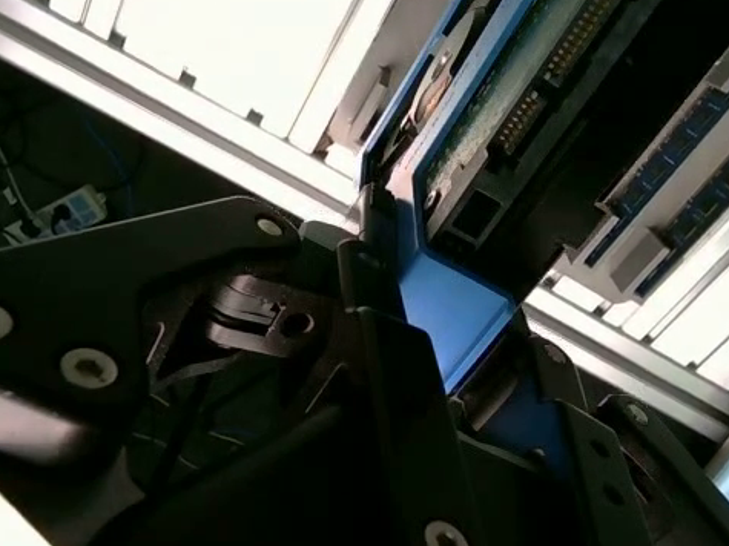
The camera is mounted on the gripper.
From the point at (579, 365) to the disk at (531, 65) it is 31.7 centimeters.
From the point at (230, 217) to the point at (599, 197) it is 7.1 centimeters.
From the point at (89, 537) to the point at (201, 289) it is 4.2 centimeters.
From the point at (303, 394) to the point at (240, 0) it is 26.6 centimeters.
The disk at (531, 65) lies at roughly 12.2 centimeters from the camera.
Measured from the camera, the closer of the point at (230, 217) and the point at (89, 537) is the point at (89, 537).
